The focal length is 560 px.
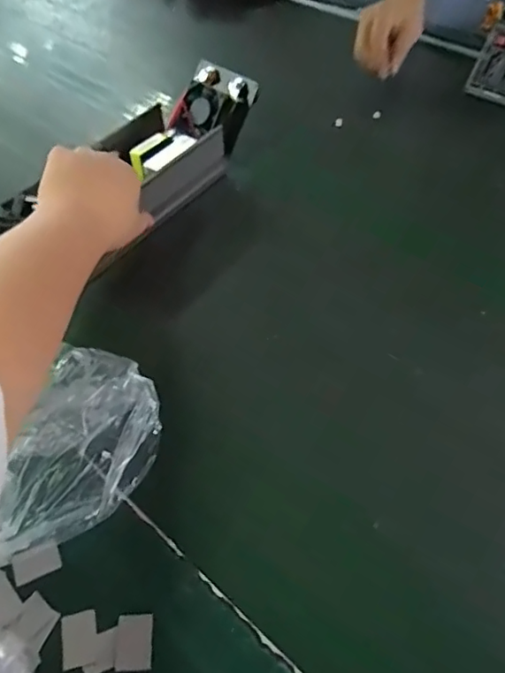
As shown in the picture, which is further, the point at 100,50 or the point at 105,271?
the point at 100,50

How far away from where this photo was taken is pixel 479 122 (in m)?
0.857

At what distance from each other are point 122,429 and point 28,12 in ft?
3.017

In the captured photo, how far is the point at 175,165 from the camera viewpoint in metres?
0.609

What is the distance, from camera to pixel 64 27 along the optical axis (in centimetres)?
99.3

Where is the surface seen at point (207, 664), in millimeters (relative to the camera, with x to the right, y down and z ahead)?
(-28, 205, 344)

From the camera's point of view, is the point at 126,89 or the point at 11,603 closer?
the point at 11,603

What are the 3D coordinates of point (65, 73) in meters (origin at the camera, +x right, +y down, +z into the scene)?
(-0.298, -0.418, 0.896)

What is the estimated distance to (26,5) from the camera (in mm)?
1048

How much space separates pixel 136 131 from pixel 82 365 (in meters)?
0.343

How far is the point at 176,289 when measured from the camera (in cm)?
58.1

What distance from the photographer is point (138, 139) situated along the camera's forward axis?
655 millimetres

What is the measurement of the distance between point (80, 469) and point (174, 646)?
13.2 cm

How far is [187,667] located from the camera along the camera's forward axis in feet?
1.125

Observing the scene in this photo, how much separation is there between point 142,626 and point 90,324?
29.6 cm

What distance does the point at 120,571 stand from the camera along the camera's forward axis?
37.9 centimetres

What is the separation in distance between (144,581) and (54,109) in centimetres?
72.8

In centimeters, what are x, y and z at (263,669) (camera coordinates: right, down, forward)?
(0.6, 20.6, 34.0)

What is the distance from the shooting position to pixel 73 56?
929 millimetres

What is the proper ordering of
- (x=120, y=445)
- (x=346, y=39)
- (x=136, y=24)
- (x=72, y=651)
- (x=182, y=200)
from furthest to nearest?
1. (x=136, y=24)
2. (x=346, y=39)
3. (x=182, y=200)
4. (x=120, y=445)
5. (x=72, y=651)

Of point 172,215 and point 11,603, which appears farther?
point 172,215

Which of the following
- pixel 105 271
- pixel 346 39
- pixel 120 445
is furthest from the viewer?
pixel 346 39

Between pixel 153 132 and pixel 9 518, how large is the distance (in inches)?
18.68
